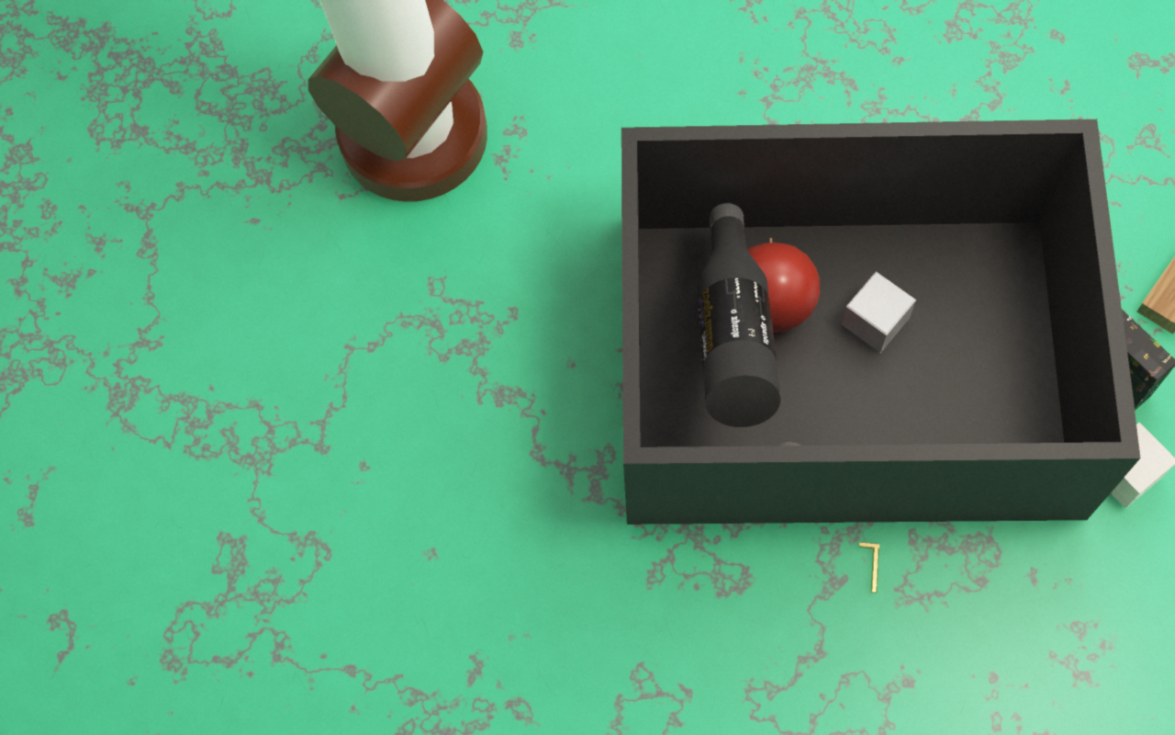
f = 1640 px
Am I right that the bottle is wider than 0.13 m?
1. Yes
2. No
2
the cube located at (878, 311) how wide
1. 0.05 m
2. 0.09 m
1
Depth of the bottle from the viewer?
1. 2.86 m
2. 1.33 m
2
Camera distance of the cube located at (878, 311)?
1. 1.46 m
2. 2.34 m
3. 0.91 m
4. 0.56 m
1
